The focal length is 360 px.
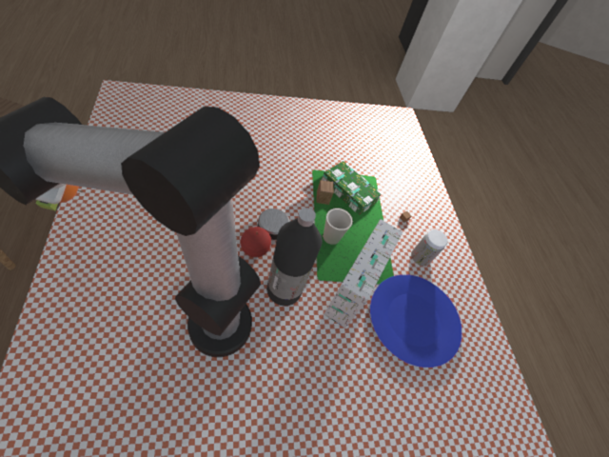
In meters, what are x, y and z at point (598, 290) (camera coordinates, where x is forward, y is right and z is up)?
(1.852, 1.513, -0.321)

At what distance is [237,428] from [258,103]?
1.014 metres

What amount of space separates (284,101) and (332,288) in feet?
2.440

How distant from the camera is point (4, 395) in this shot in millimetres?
666

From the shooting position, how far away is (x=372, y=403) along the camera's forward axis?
773 mm

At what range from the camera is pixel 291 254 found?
0.673 meters

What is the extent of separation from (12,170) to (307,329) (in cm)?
62.2

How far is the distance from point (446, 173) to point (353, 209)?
133.0 centimetres

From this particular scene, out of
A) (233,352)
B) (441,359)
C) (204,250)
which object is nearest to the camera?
(204,250)

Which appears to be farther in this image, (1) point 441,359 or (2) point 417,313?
(2) point 417,313

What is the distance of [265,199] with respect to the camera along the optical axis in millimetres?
1037

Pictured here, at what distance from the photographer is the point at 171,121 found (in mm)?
1148

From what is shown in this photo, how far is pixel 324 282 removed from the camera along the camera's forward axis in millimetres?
918

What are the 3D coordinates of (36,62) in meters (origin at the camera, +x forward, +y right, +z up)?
(2.076, -1.548, 0.960)

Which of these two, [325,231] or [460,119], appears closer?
[325,231]

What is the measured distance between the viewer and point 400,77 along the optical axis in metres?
2.580

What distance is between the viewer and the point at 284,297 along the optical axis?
822 mm
